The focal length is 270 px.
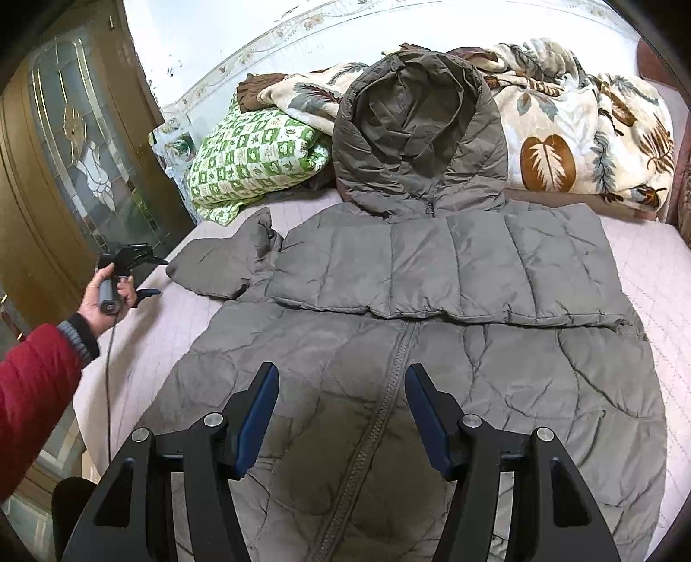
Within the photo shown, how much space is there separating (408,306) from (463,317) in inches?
2.04

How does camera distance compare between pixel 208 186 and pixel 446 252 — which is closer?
pixel 446 252

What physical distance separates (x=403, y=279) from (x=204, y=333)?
0.833 ft

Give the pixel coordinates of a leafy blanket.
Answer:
[583, 130]

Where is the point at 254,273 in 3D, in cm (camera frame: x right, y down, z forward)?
(-12.0, -3.3, 35.2)

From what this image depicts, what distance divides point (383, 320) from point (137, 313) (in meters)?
0.59

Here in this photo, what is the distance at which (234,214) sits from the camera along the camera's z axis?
2.203ft

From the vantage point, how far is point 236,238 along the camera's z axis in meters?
0.39

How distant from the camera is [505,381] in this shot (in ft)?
0.55

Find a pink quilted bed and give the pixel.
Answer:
(648,268)

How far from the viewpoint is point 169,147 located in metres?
0.77

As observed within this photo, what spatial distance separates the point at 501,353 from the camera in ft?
0.61

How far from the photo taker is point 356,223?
395mm

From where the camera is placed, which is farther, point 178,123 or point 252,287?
point 178,123

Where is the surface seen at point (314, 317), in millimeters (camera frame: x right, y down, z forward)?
(-28, 22, 279)

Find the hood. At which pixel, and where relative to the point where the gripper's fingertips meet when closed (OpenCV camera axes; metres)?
(415, 130), offset (0.114, -0.294, 0.211)

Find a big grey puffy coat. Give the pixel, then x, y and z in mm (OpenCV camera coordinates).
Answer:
(432, 346), at (80, 43, 219)

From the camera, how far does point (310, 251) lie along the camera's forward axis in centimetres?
31.8

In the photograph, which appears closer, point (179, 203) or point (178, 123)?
point (178, 123)

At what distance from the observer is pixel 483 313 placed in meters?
0.21

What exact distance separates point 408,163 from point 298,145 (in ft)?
0.71

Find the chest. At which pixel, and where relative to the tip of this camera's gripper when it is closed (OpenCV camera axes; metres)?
(454, 268), offset (0.110, -0.064, 0.114)

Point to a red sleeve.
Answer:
(35, 389)
